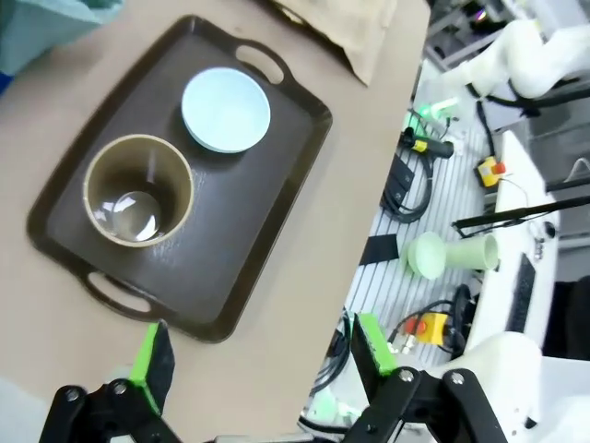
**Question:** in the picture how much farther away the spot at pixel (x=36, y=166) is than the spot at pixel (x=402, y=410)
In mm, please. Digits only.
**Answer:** 237

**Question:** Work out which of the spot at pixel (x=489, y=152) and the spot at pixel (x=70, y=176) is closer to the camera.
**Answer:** spot at pixel (x=70, y=176)

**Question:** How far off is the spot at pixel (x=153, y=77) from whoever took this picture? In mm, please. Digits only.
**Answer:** 404

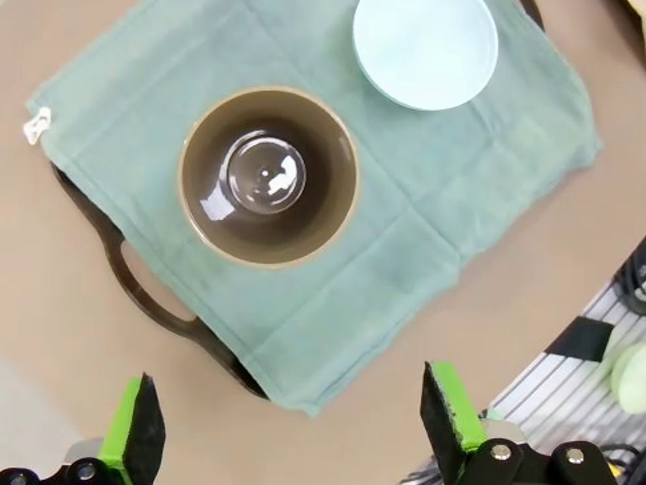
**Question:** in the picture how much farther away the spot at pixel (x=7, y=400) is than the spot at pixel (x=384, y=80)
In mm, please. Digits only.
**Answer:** 815

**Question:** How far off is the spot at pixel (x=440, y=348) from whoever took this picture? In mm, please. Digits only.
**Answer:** 427

